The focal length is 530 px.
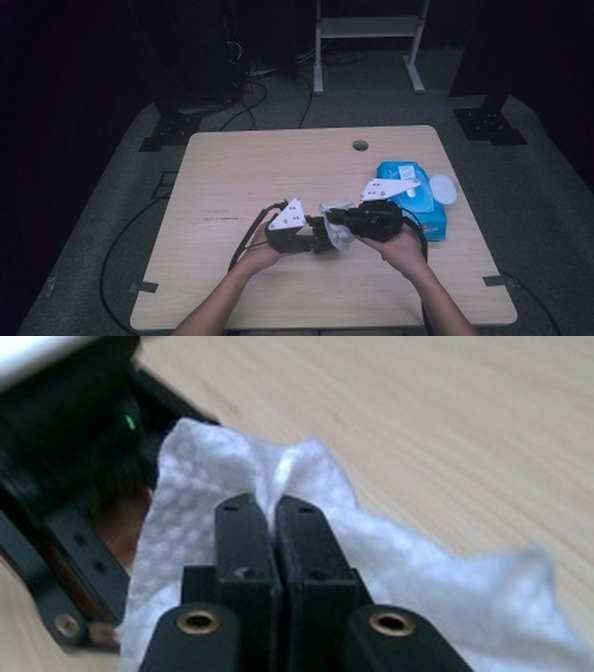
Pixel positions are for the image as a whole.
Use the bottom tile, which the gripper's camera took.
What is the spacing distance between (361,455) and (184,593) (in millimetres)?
308

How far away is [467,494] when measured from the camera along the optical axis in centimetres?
35.3

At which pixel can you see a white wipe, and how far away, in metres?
(438, 581), 0.099 metres

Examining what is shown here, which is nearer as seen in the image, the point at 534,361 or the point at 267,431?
the point at 267,431

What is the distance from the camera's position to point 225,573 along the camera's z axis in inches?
2.94

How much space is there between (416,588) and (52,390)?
0.104 metres

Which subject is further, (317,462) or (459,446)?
(459,446)

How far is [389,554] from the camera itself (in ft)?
0.354

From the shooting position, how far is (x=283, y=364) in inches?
18.49

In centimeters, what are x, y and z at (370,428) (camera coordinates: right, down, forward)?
(5.3, -5.6, 40.3)

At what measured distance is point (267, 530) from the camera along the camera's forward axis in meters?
0.092

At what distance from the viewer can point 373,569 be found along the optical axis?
10.7 centimetres

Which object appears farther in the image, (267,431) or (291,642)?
(267,431)

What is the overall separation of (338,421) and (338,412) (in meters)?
0.012

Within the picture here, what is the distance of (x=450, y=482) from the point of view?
36.2cm

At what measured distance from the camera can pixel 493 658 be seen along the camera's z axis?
0.327 ft

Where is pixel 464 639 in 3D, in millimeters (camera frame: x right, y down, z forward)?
(29, 24, 99)

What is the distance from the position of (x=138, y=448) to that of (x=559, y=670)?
4.96 inches
